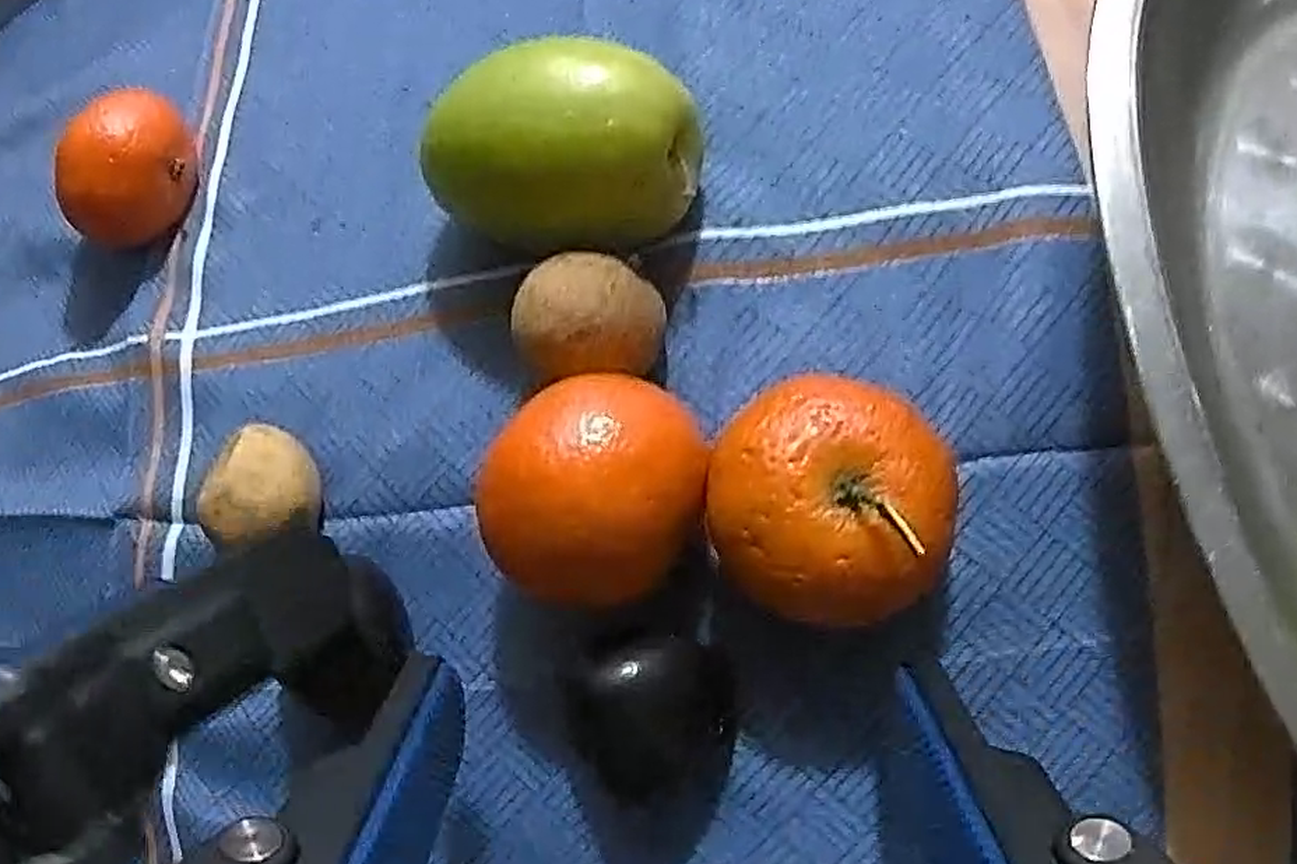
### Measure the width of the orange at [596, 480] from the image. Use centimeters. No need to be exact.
3cm

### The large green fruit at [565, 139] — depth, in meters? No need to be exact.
0.13m

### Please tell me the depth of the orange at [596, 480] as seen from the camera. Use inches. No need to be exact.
5in

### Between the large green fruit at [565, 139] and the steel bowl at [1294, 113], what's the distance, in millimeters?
148mm

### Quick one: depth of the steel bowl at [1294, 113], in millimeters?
132mm

